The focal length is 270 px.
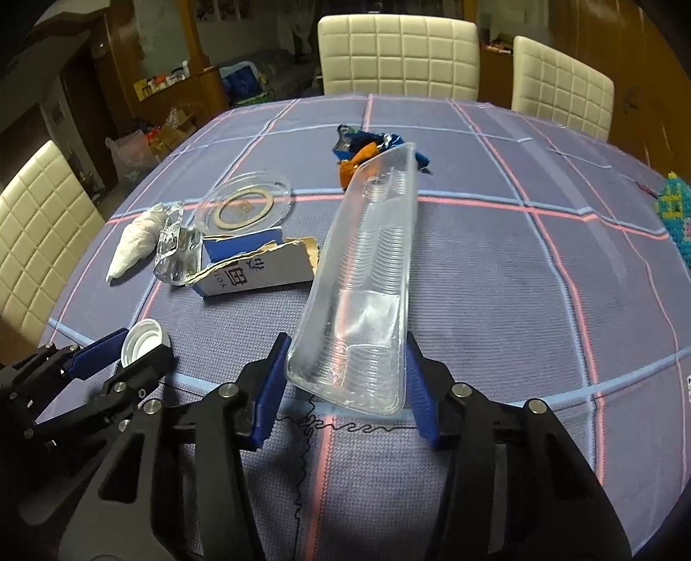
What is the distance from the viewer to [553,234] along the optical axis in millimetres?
170

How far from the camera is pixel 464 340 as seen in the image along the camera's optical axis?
12.9 centimetres

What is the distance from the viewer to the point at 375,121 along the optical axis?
0.324 meters

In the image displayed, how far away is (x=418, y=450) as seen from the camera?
9.8 centimetres

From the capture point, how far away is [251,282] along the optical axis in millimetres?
153

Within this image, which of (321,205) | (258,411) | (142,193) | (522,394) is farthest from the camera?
(142,193)

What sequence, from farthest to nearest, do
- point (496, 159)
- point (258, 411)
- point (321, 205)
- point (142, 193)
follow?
1. point (142, 193)
2. point (496, 159)
3. point (321, 205)
4. point (258, 411)

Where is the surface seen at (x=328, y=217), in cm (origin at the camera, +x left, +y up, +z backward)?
(1.2, 4.5, -19.8)

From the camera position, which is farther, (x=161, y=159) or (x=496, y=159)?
(x=161, y=159)

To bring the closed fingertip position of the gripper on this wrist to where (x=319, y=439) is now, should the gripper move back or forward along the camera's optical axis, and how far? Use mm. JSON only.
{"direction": "back", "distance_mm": 24}

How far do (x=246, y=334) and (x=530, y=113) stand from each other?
77.9cm

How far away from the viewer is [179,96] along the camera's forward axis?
1.535 m

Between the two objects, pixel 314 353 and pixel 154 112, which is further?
pixel 154 112

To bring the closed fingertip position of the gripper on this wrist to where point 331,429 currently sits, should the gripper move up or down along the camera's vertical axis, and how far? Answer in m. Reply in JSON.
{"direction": "down", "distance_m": 0.034}

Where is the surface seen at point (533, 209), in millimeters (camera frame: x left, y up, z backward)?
(-169, 61, -191)

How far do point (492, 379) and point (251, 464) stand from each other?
0.414 ft

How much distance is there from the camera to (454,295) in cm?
14.7

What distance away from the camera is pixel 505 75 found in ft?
1.446

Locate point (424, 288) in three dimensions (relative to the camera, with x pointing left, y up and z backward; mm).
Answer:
(-47, -7, -152)

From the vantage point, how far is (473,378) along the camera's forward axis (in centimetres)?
11.6

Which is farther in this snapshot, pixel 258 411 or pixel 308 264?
pixel 308 264

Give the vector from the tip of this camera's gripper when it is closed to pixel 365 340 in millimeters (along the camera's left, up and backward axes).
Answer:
(-9, 5, -1)

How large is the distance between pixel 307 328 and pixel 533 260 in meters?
0.161

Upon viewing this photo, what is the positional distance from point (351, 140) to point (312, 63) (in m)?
5.475

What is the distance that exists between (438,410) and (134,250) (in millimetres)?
244

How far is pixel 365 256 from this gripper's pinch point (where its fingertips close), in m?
0.059

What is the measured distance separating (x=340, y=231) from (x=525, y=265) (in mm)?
131
